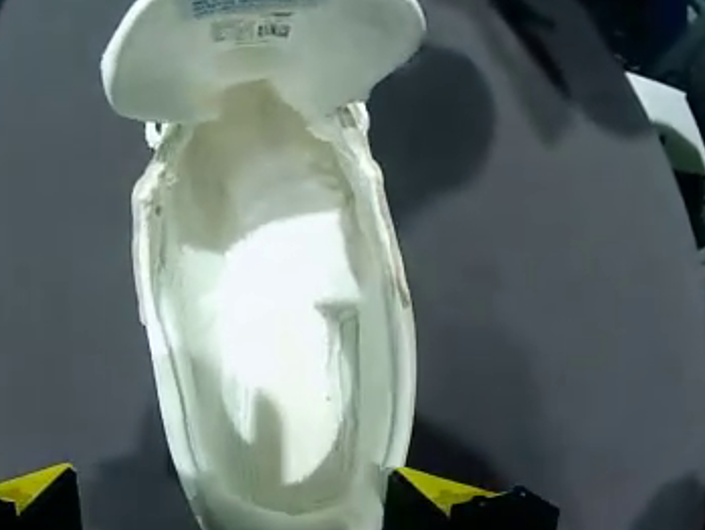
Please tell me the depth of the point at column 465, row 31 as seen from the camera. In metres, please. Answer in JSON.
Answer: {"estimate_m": 0.302}
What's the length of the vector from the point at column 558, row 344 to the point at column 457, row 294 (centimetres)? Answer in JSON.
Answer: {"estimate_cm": 7.5}
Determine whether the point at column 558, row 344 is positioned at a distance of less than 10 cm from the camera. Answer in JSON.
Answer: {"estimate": false}
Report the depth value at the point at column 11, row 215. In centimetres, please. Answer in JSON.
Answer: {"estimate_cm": 20.7}
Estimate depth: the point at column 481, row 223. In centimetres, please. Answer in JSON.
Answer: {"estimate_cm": 25.2}
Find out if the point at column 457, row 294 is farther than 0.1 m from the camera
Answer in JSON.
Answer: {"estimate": true}
